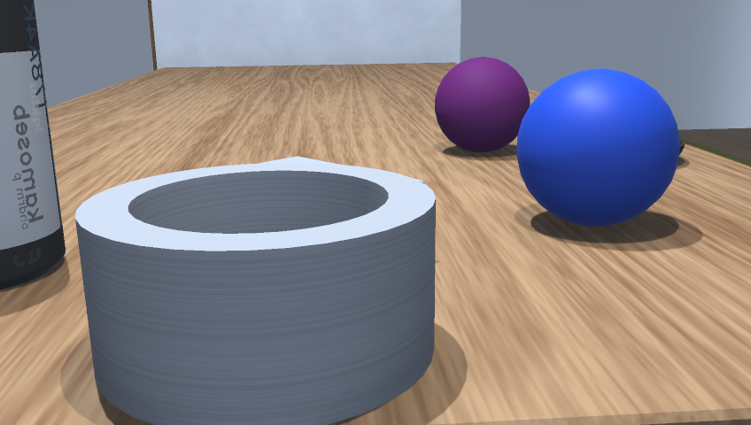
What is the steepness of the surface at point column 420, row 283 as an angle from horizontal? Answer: 90°
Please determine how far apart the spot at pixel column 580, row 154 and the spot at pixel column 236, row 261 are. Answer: 19.3 centimeters
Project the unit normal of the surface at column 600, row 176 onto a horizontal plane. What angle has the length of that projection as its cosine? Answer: 12°
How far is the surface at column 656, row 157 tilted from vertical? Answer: 0°
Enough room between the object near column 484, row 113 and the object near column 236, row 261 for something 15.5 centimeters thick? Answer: yep
